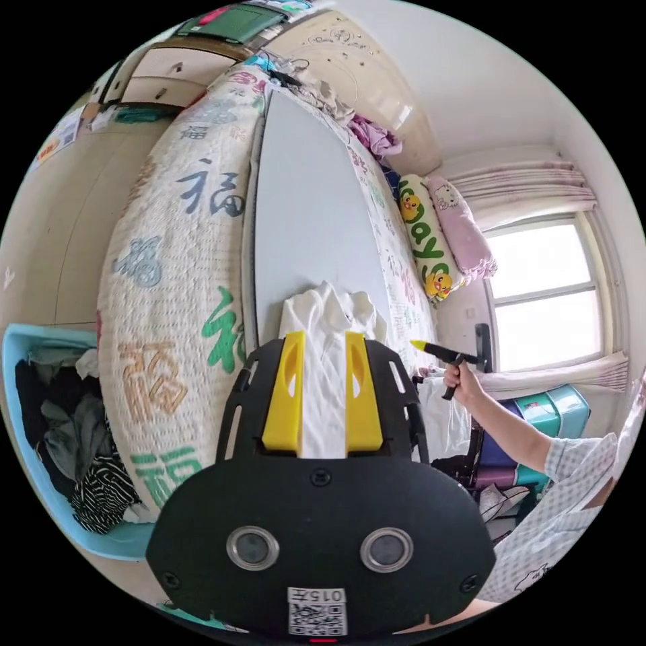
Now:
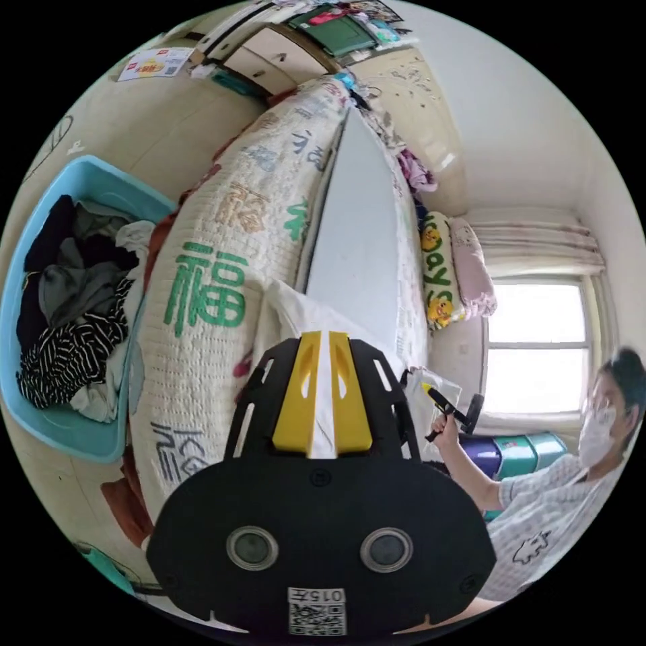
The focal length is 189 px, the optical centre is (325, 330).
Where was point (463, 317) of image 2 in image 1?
[464, 284]
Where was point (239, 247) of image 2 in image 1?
[175, 438]
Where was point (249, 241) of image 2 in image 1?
[181, 424]
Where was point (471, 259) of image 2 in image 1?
[460, 222]
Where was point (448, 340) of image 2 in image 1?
[452, 307]
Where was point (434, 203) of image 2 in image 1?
[404, 165]
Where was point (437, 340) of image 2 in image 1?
[441, 310]
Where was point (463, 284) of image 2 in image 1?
[457, 252]
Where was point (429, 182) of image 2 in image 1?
[393, 143]
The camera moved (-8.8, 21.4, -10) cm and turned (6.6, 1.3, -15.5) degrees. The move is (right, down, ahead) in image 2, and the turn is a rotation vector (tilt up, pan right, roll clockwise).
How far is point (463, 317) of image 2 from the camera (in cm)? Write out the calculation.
In image 1: (464, 284)
Lens distortion: too large to triangulate
Depth ≈ 152.7 cm
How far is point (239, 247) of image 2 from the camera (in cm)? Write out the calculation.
In image 1: (175, 438)
Lens distortion: too large to triangulate
Depth ≈ 24.4 cm
